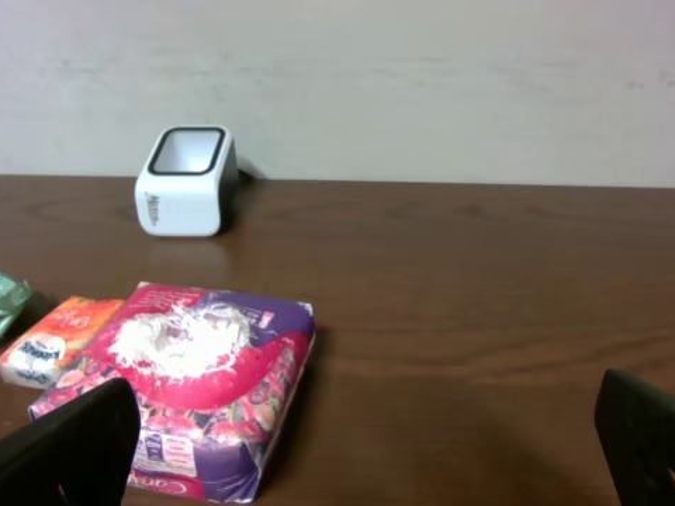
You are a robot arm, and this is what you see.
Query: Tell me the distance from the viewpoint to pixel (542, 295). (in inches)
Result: Somewhere near 15.3 in.
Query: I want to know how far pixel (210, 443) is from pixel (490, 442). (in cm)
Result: Around 16.2 cm.
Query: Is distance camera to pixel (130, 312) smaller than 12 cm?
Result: no
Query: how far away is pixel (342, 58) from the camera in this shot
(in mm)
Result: Roughly 528 mm.
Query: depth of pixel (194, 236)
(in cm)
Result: 49.7 cm, roughly.
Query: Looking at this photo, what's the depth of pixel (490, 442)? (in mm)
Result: Estimated at 270 mm.
